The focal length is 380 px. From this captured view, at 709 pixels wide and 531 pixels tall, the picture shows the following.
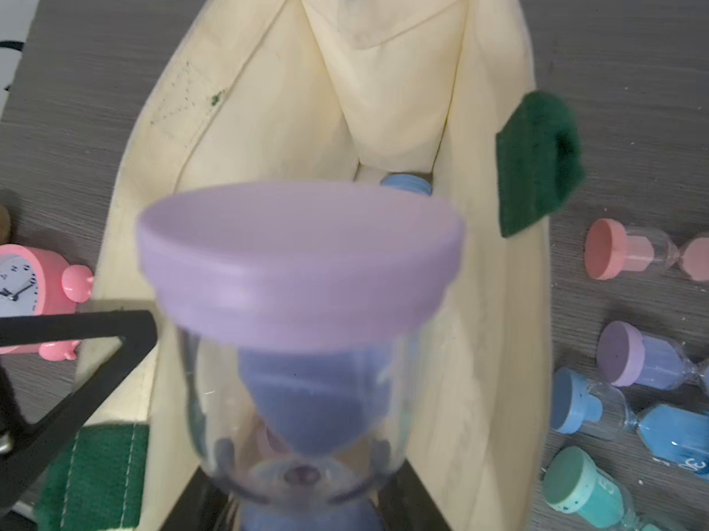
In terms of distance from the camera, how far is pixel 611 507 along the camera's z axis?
0.290m

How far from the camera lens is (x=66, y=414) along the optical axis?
0.440 ft

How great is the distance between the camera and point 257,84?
18.1 cm

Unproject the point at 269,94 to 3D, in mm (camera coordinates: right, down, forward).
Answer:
(-44, -82, 189)

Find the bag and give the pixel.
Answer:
[483,330]

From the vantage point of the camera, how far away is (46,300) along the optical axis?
0.362 meters

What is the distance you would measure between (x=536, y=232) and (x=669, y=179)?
0.293 metres

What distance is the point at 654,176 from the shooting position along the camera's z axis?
33.4cm

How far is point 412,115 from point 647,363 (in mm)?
228

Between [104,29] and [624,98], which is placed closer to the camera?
[624,98]

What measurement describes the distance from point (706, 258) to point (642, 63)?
163 mm

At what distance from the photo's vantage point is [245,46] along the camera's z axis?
0.168 metres

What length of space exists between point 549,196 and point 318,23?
0.420 ft

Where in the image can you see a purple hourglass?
[299, 253]

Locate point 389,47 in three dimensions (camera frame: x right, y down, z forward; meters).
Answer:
(0.015, -0.090, 0.169)

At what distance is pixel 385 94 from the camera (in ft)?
0.675

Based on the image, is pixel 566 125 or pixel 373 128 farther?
pixel 373 128

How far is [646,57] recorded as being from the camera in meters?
0.346

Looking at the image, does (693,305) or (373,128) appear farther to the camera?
(693,305)
